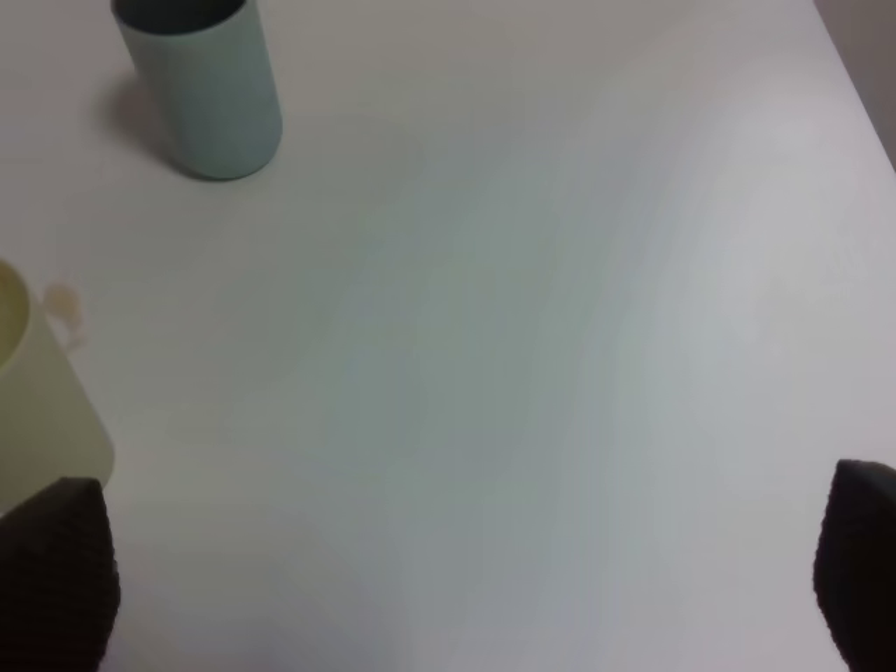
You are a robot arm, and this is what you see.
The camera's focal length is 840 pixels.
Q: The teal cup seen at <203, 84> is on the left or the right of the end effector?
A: left
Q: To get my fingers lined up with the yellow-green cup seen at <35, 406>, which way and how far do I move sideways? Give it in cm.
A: left: 14.4 centimeters
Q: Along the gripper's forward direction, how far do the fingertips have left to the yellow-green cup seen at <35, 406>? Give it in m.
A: 0.162 meters
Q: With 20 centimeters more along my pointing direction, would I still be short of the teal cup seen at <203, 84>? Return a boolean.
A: true
